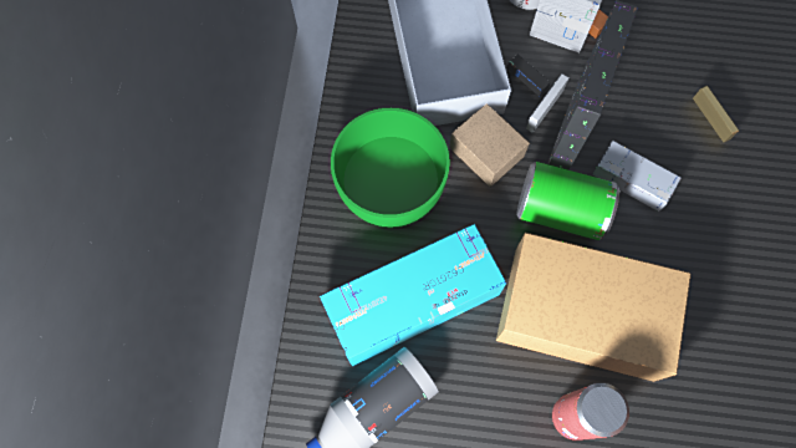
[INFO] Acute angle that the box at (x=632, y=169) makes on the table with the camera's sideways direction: 32°
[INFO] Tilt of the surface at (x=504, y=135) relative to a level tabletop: 0°
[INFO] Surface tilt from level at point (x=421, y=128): 85°
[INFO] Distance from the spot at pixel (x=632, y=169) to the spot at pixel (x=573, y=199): 11.1 cm
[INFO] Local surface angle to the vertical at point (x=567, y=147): 0°
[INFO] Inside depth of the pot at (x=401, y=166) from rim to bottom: 6.0 cm
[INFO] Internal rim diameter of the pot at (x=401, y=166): 13.9 cm
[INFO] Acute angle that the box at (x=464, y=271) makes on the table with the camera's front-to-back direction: 65°
